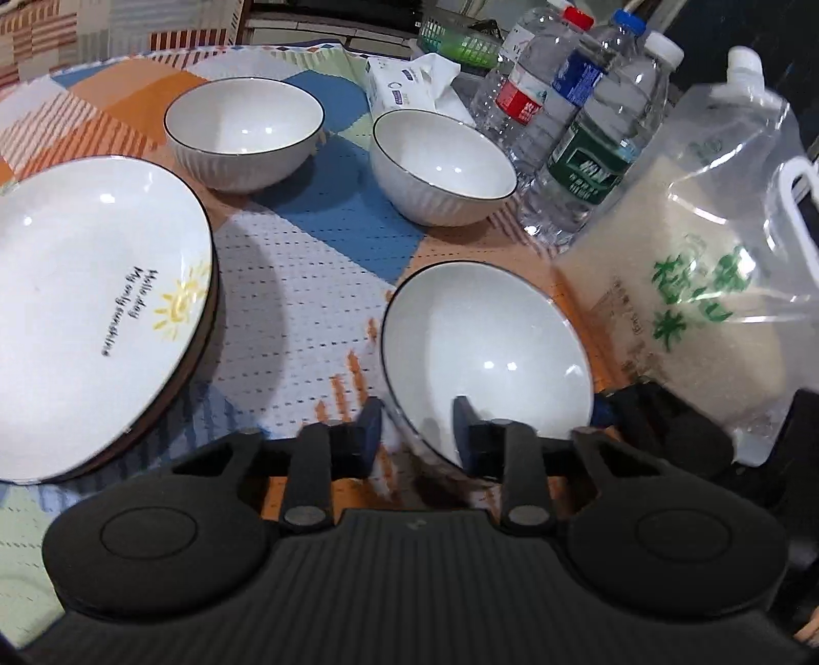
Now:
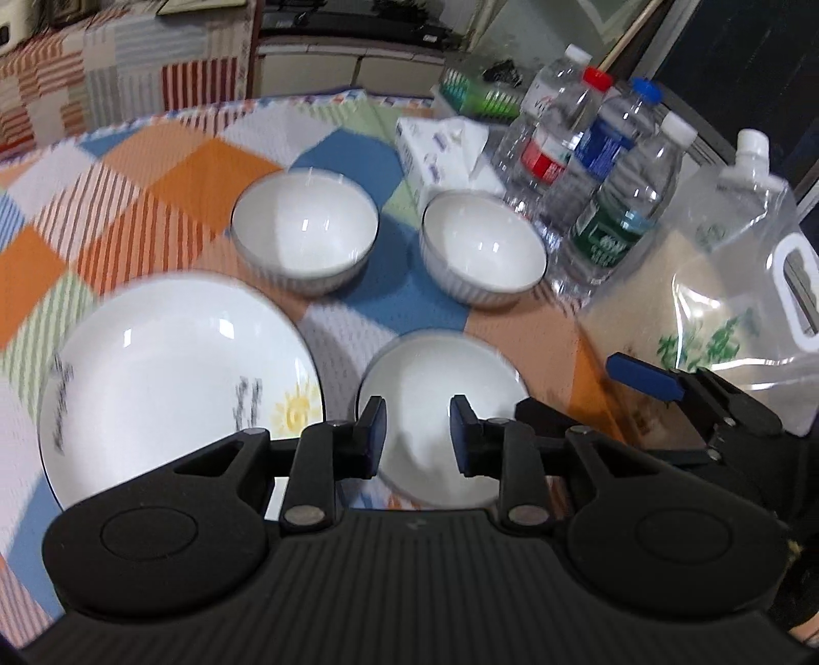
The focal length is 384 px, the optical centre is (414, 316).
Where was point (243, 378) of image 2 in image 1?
[137, 269]
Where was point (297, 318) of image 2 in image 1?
[217, 219]
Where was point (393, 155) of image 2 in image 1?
[360, 94]
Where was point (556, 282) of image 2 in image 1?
[530, 225]
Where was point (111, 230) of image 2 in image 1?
[61, 143]
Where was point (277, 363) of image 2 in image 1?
[176, 246]
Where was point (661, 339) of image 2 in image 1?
[656, 263]
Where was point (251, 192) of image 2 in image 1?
[195, 91]
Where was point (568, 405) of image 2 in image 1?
hidden
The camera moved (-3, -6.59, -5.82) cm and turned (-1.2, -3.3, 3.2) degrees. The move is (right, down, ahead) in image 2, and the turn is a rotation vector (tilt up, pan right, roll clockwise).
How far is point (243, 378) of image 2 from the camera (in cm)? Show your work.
In image 1: (137, 269)
Lens distortion: too large to triangulate
Depth by eye: about 23.8 cm
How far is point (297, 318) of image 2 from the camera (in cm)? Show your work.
In image 1: (217, 219)
Lens distortion: too large to triangulate
Depth by eye: about 30.2 cm
